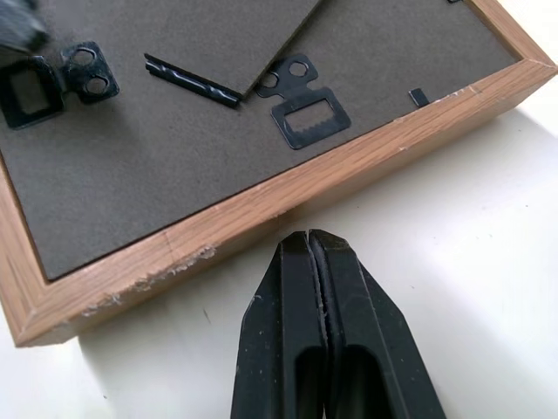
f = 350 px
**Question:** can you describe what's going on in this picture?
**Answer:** a wooden frame is lying face down on a white surface, showing its dark grey backing board with black metal hangers and a flap attached. the tips of a black gripper point toward the frame's edge from the bottom of the view. the wood is scuffed and chipped in places along that edge.

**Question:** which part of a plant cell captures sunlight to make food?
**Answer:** the chloroplast

**Question:** Camera-to-point (98,51) range? Roughly is fine.
**Answer:** approx. 10 cm

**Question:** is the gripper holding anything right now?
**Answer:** no, its jaws look closed with nothing held between them.

**Question:** Can you tell how far the fold-out stand at (200,38) is from the camera? Roughly is fine.
**Answer:** approx. 11 cm

**Question:** point (510,187) further from lens than point (282,234)
(yes/no)
**Answer:** yes

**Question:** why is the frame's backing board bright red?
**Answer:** it isn't, it's dark grey.

**Question:** What's the camera depth reading for point (67,363)? Roughly is fine.
**Answer:** approx. 9 cm

